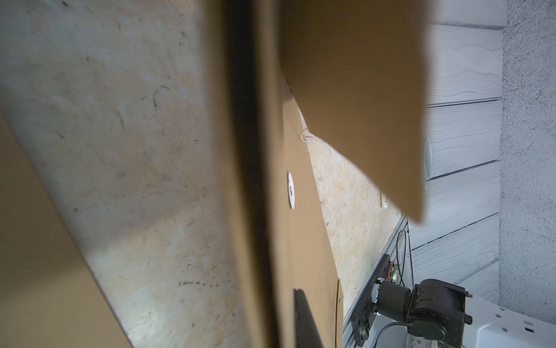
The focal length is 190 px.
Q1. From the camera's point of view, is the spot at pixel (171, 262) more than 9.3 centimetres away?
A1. yes

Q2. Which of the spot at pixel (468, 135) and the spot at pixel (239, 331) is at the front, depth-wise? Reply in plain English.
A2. Between the spot at pixel (468, 135) and the spot at pixel (239, 331), the one closer to the camera is the spot at pixel (239, 331).

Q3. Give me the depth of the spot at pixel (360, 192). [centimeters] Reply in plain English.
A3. The scene depth at the spot at pixel (360, 192) is 38.8 centimetres.

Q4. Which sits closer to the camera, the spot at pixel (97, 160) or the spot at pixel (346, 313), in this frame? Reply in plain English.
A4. Of the spot at pixel (97, 160) and the spot at pixel (346, 313), the camera is closer to the spot at pixel (97, 160).

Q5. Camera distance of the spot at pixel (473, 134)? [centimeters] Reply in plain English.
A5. The depth of the spot at pixel (473, 134) is 49.3 centimetres.

